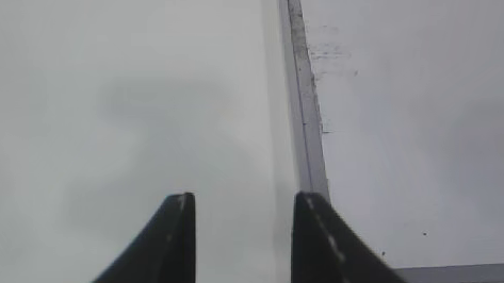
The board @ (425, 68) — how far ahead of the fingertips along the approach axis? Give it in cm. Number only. 27.6
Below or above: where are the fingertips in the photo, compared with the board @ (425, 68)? below
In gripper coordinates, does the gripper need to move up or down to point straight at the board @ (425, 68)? down
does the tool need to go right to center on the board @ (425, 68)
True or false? true
